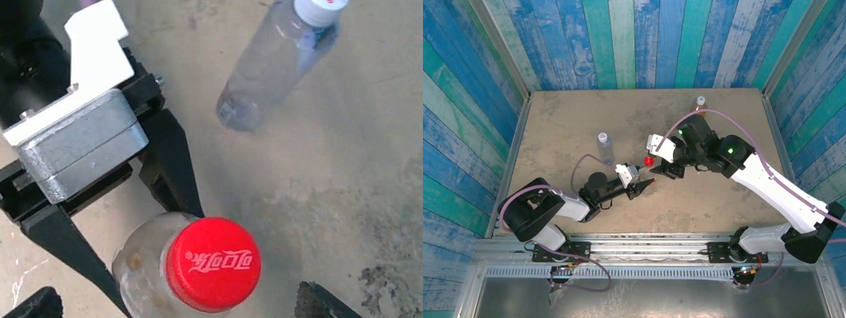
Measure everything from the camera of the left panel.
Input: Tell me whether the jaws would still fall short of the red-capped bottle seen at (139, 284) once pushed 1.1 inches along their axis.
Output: yes
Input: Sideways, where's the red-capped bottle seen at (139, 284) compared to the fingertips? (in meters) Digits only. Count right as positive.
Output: -0.018
